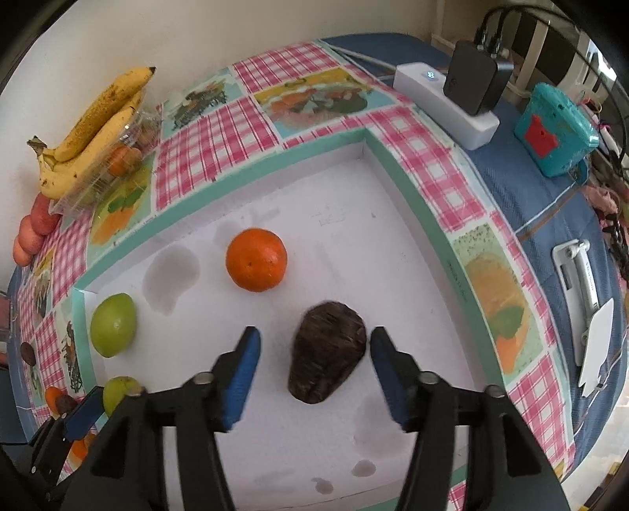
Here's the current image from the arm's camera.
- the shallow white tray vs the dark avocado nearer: The dark avocado
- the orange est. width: 3.5 centimeters
